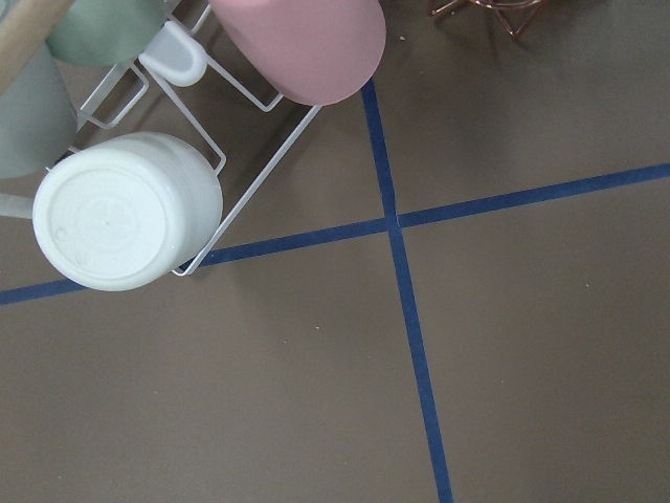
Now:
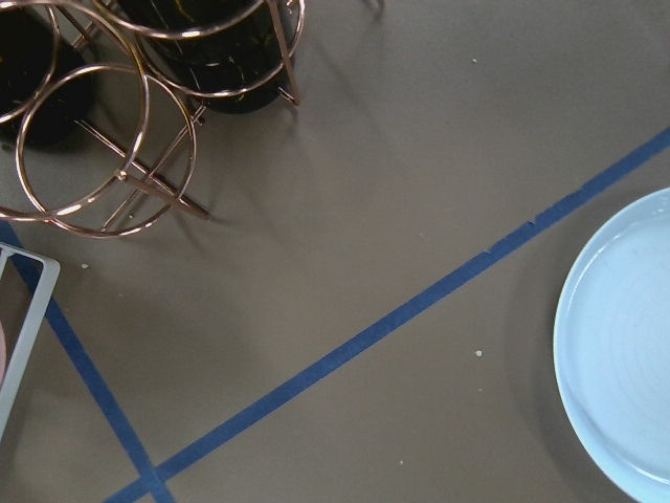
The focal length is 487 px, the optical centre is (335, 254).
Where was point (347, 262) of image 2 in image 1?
[608, 117]
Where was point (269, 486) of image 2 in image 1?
[478, 263]
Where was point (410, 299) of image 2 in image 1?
[646, 166]
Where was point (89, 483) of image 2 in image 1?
[344, 206]
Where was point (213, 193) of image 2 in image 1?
[525, 20]
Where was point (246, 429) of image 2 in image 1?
[478, 214]
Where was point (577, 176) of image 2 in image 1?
out of view
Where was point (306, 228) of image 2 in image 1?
[587, 78]
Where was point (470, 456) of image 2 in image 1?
[639, 303]
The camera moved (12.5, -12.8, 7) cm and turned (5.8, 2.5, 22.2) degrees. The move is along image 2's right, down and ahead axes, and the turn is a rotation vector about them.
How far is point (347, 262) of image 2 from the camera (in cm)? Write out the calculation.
Same point in image 1: (608, 117)
Lens distortion: small
With the camera's turn undone = (608, 117) rotated by (-5.8, -2.5, -22.2) degrees = (515, 87)
Parallax in y = 87 − 262 = -175 px
Pixels from centre = 87 − 254 = -167 px
Depth = (focal length × move down − pixels from centre × move ahead) / parallax = (487 × (-12.8) − (-167) × 7) / (-175) = (-6233.6 − (-1169)) / (-175) = -5064.6 / (-175) = 28.9 cm
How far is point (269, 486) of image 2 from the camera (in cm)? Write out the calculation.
Same point in image 1: (478, 263)
Lens distortion: small
With the camera's turn undone = (478, 263) rotated by (-5.8, -2.5, -22.2) degrees = (458, 261)
Parallax in y = 261 − 486 = -225 px
Pixels from centre = 261 − 254 = 7 px
Depth = (focal length × move down − pixels from centre × move ahead) / parallax = (487 × (-12.8) − 7 × 7) / (-225) = (-6233.6 − 49) / (-225) = -6282.6 / (-225) = 27.9 cm
